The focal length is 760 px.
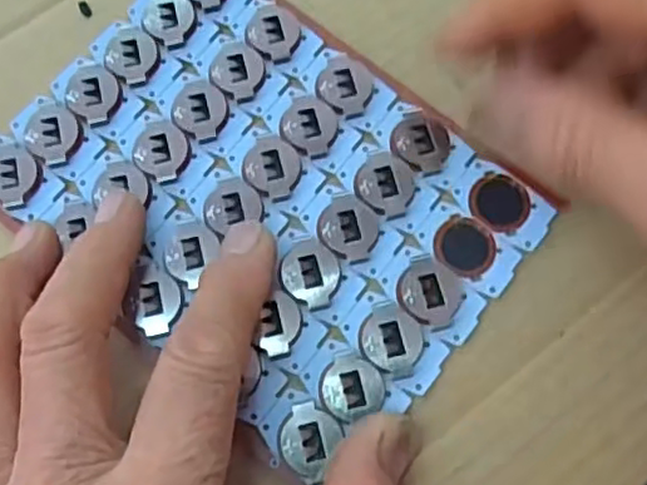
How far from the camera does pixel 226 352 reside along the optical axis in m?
0.185

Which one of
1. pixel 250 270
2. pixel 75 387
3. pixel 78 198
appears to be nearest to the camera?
pixel 75 387

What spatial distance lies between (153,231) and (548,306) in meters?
0.119

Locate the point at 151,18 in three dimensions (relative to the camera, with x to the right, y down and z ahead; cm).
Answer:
(-5.7, -7.4, 24.3)

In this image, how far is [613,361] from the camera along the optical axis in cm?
22.6

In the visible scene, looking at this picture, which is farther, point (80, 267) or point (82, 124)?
point (82, 124)

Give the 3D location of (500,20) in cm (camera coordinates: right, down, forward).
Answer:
(4.5, -5.6, 19.3)

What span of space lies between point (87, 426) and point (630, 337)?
15.2 cm

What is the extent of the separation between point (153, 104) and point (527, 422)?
147 millimetres

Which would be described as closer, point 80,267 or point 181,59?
point 80,267

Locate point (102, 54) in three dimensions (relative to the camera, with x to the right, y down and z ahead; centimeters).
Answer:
(-7.2, -6.2, 24.0)

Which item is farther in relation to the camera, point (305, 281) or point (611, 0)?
point (305, 281)

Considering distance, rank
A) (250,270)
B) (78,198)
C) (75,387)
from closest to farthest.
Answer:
(75,387)
(250,270)
(78,198)

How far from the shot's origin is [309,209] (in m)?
0.233

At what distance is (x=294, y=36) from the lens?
24.4cm

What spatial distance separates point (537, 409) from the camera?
223 millimetres

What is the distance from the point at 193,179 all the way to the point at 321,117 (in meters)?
0.045

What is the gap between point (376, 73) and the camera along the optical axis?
0.796ft

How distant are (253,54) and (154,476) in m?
0.136

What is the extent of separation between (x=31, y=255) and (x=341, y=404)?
0.317 ft

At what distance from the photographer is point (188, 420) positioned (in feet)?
0.565

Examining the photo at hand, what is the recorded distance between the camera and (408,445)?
0.690ft

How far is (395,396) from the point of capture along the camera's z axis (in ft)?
0.721
